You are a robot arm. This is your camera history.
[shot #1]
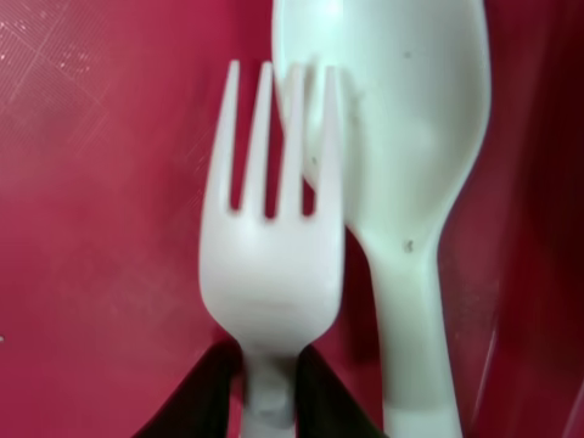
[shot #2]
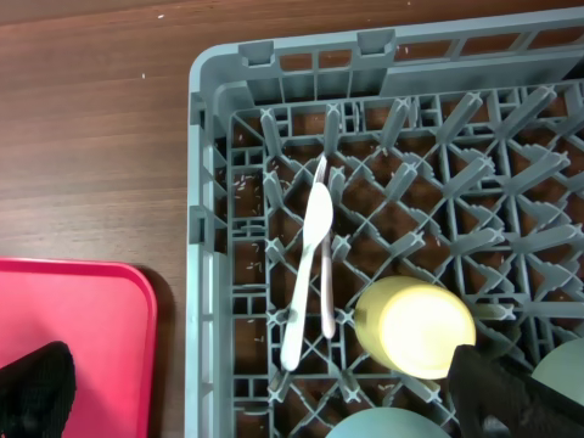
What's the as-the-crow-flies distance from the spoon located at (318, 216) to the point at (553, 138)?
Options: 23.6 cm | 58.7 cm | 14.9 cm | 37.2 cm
23.6 cm
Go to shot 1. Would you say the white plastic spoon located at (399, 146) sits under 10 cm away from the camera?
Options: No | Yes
Yes
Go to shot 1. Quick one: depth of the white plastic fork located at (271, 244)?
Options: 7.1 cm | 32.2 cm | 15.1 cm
7.1 cm
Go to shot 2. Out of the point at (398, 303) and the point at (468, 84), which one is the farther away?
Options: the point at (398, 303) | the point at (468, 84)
the point at (468, 84)
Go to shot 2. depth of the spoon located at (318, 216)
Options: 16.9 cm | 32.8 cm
32.8 cm
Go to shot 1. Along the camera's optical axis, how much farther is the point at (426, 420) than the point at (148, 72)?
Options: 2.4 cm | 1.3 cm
2.4 cm
